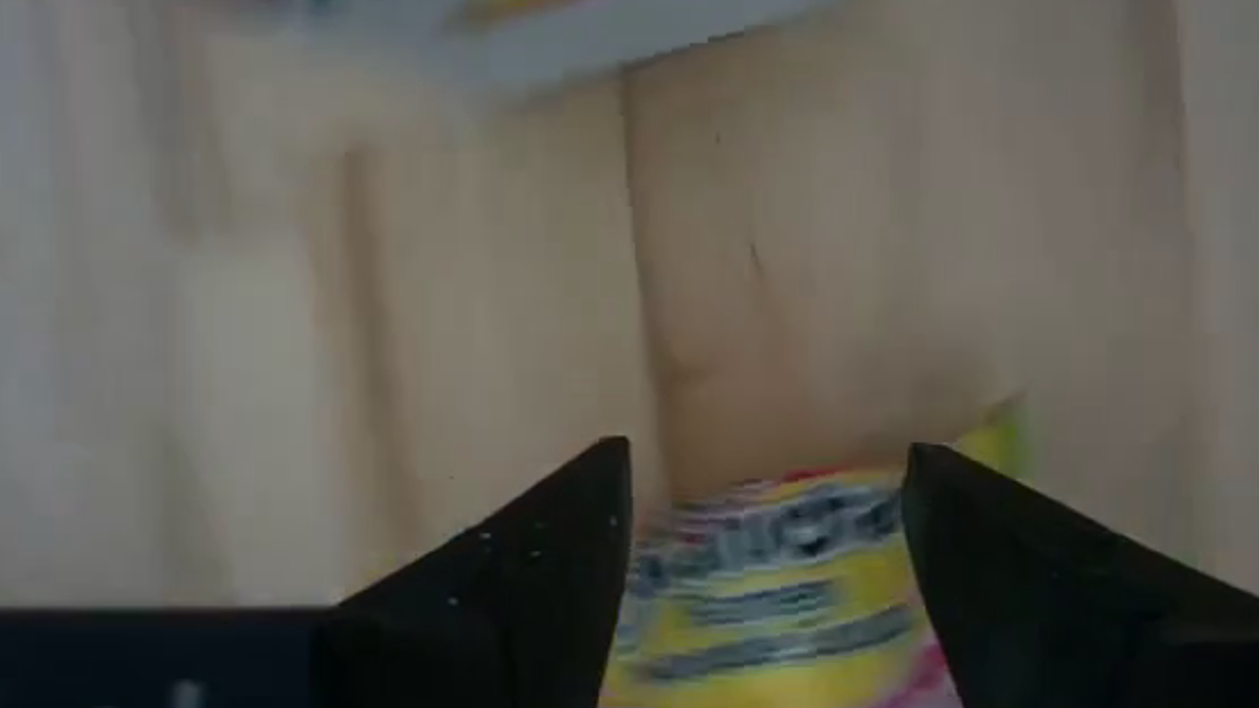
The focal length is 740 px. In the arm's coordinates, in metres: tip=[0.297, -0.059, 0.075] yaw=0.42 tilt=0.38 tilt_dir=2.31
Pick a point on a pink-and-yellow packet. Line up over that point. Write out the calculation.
Pink-and-yellow packet: pixel (774, 613)
Going straight down, the gripper lands at: (793, 426)
Offset right in the picture ≈ -0.004 m
Offset up in the picture ≈ -0.040 m
Picture right, in the arm's axes = (cos(yaw), sin(yaw)) = (cos(0.42), sin(0.42)) = (0.913, 0.408)
Picture up, in the arm's axes = (-sin(yaw), cos(yaw)) = (-0.408, 0.913)
Move = offset right · picture right + offset up · picture up = -0.004 · (0.913, 0.408) + (-0.040) · (-0.408, 0.913) = (0.013, -0.038) m
New position = tip + move = (0.297, -0.059) + (0.013, -0.038) = (0.310, -0.097) m
Length of the move = √(0.013² + (-0.038)²) = 0.040 m
Already lined up (within 0.02 m)? 0.040 ≥ 0.02, so no
